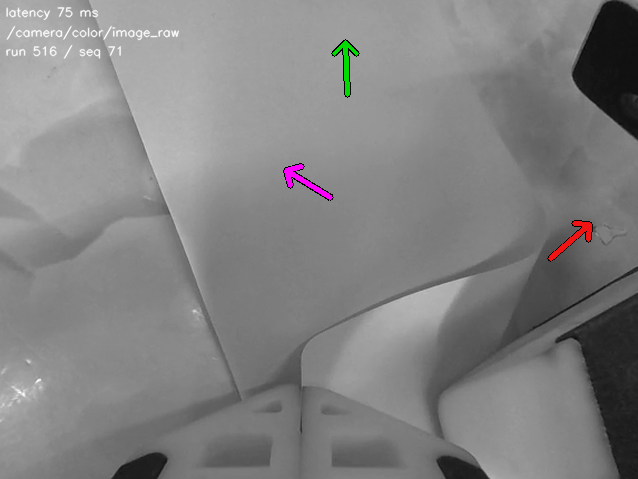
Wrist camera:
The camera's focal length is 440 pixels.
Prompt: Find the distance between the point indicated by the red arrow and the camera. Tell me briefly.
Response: Maybe 0.149m.

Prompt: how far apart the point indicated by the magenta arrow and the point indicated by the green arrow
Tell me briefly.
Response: I'd say 0.044m.

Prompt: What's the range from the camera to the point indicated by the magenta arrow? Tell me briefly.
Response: It's roughly 0.105m from the lens.

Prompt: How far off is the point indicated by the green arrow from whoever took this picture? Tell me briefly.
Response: The depth is 0.121m.

